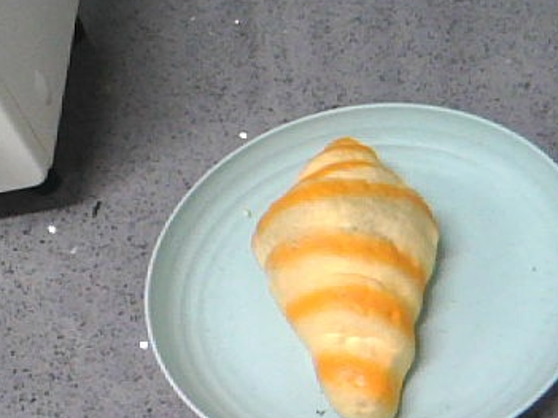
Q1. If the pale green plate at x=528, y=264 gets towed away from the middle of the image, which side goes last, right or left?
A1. left

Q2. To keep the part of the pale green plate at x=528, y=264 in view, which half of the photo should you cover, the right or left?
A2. left

